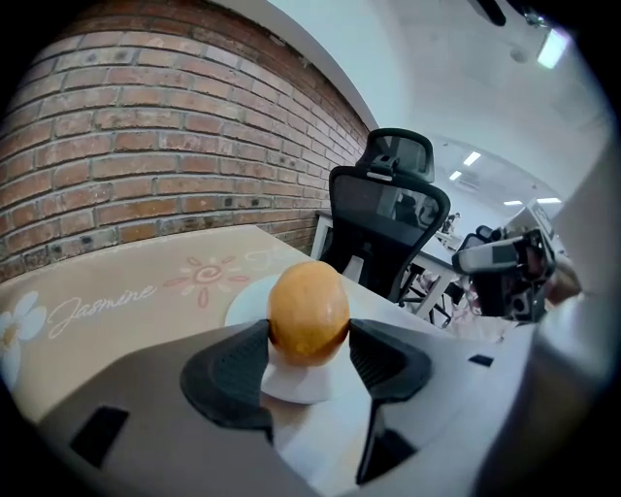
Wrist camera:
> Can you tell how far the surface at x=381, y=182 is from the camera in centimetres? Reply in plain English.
The estimated depth of the surface at x=381, y=182 from the camera is 47.6 centimeters.
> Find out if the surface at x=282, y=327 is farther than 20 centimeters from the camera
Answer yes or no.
no
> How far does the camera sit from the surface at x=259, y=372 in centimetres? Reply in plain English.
The surface at x=259, y=372 sits 7.5 centimeters from the camera.
